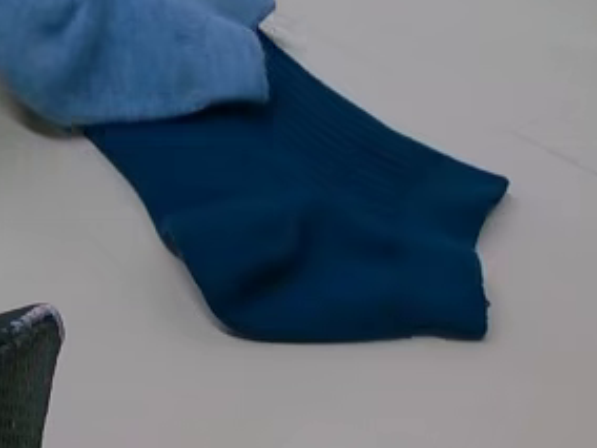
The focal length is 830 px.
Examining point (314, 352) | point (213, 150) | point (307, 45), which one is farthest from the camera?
point (307, 45)

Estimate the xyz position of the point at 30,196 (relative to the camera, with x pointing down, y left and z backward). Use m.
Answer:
(-0.007, 0.070, -0.212)

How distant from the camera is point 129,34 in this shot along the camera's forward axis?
249 millimetres

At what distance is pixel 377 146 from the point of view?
24.9 cm

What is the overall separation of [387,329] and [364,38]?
5.69 inches

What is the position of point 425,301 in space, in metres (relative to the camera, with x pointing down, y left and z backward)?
(0.019, -0.031, -0.203)

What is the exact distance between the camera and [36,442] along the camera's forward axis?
92 millimetres

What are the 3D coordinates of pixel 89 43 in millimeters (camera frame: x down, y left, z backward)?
(-53, 62, -242)

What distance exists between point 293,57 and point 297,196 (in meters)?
0.081

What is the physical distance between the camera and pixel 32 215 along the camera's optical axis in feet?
0.681

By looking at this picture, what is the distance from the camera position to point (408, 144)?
0.252m

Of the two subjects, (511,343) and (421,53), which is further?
(421,53)

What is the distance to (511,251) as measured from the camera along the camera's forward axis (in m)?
0.229

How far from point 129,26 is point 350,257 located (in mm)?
102

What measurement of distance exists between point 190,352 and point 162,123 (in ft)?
0.290

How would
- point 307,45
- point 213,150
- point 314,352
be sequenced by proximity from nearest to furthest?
1. point 314,352
2. point 213,150
3. point 307,45

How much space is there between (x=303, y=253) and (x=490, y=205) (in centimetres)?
6.2

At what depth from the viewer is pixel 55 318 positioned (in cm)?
10.0

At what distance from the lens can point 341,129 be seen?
0.833ft

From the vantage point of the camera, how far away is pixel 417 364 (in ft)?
0.628

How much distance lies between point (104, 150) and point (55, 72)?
2.7 centimetres
